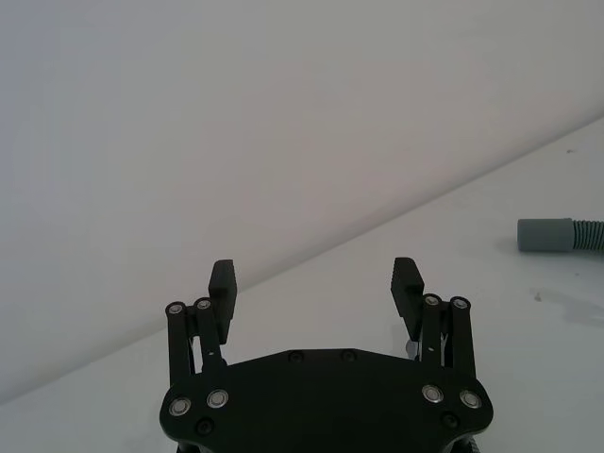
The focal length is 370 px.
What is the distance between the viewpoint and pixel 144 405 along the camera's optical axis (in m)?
0.252

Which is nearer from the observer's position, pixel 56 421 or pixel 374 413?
pixel 374 413

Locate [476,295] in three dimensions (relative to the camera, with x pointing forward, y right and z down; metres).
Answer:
(0.304, 0.144, 0.056)

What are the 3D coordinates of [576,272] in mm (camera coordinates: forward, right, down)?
(317, 237, 38)

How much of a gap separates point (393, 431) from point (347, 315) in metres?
0.211

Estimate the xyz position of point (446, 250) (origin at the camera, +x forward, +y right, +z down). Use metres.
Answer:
(0.360, 0.141, 0.022)

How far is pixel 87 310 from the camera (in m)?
0.316

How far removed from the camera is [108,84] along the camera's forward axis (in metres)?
0.256

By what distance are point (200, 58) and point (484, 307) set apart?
0.291 metres

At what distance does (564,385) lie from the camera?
23.1 cm

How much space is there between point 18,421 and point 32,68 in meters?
0.240

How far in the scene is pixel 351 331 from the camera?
0.937 feet

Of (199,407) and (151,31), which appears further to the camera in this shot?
(151,31)

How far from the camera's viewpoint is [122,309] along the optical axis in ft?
1.082

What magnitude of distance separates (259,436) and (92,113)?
0.254 m

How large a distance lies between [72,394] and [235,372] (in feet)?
0.769

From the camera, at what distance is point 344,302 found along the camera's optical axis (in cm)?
31.4

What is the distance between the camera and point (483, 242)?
0.366 m

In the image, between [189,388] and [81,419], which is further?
[81,419]

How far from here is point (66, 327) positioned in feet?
1.026

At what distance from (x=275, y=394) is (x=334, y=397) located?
0.016 m
